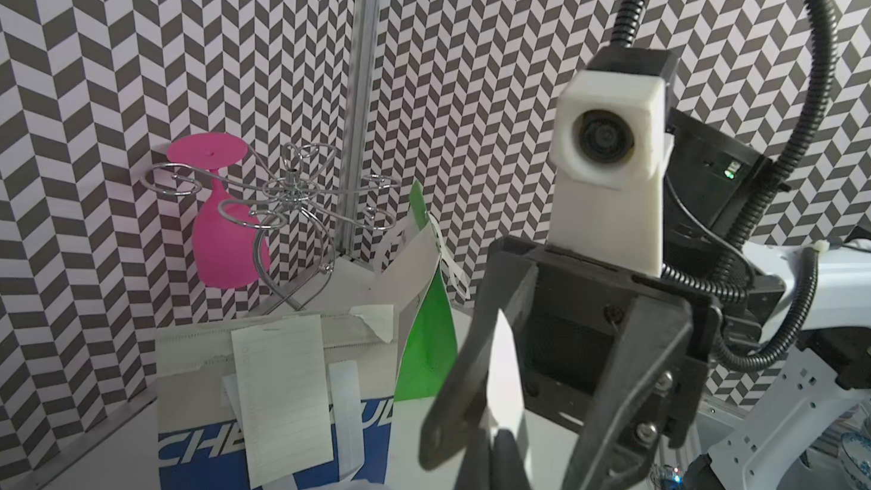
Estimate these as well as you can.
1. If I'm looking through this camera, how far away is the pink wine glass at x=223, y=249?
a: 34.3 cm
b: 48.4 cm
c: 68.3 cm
b
